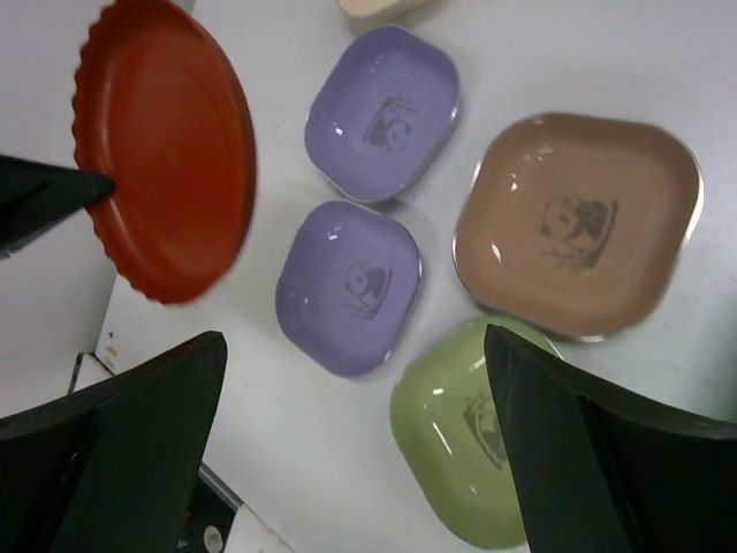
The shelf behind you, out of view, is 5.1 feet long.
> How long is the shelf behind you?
5.1 feet
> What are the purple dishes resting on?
A pale, shiny surface
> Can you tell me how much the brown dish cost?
No, I can't tell what the brown dish cost just by looking at it.
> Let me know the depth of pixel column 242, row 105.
22.0 cm
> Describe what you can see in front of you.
I'm looking down at a pale, shiny surface with several rounded-square dishes on it, in purple, brown and green, with panda designs. A reddish-orange round object with a scalloped edge is at the upper left, with a dark pointed shape reaching over it. My dark gripper fingers show at the lower left and lower right.
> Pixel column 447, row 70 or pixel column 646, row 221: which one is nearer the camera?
Pixel column 646, row 221
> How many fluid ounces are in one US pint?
There are 16 US fluid ounces in one US pint.
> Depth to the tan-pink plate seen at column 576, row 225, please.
32.7 cm
